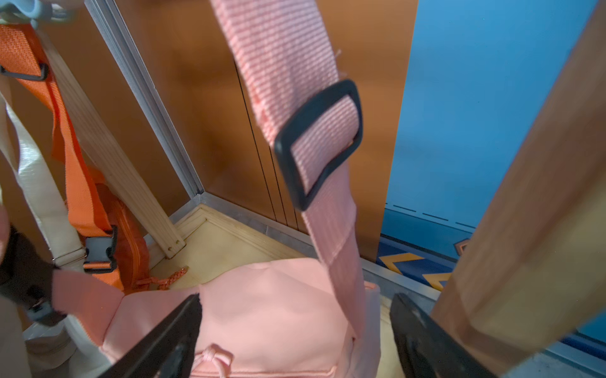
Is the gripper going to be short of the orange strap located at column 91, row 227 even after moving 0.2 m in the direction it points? no
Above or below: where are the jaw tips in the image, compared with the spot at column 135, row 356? above
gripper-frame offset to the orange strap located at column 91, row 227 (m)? 0.284 left, 0.092 down, 0.172 forward
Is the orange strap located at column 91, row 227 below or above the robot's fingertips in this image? above
